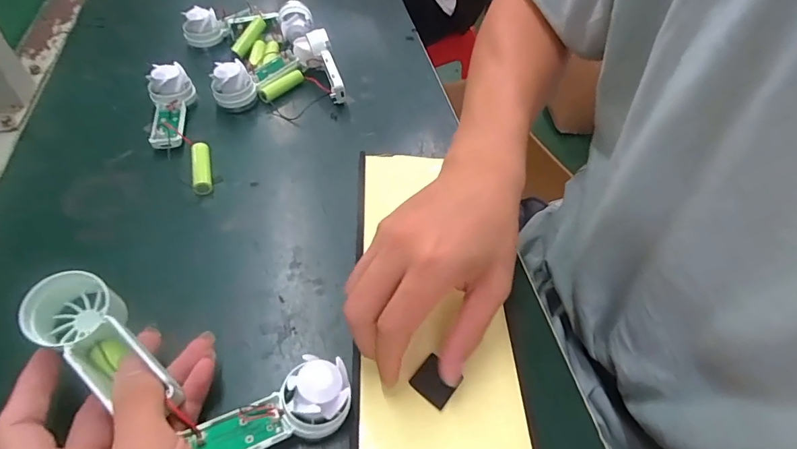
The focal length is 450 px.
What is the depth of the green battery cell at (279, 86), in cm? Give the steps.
Endpoints: (260, 97), (302, 72)
True size ≈ 5.0 cm
Apparent size = √((302 - 260)² + (97 - 72)²) = 49 px
Distance from the camera = focal length · true size / apparent size = 450 · 5.0 / 49 = 45.9 cm
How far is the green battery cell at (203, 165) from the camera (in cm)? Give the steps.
Endpoints: (200, 141), (203, 195)
True size ≈ 4.5 cm
Apparent size = √((203 - 200)² + (195 - 141)²) = 54 px
Distance from the camera = focal length · true size / apparent size = 450 · 4.5 / 54 = 37.5 cm
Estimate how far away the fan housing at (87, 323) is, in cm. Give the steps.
Endpoints: (40, 280), (180, 406)
True size ≈ 10.1 cm
Apparent size = √((180 - 40)² + (406 - 280)²) = 188 px
Distance from the camera = focal length · true size / apparent size = 450 · 10.1 / 188 = 24.2 cm
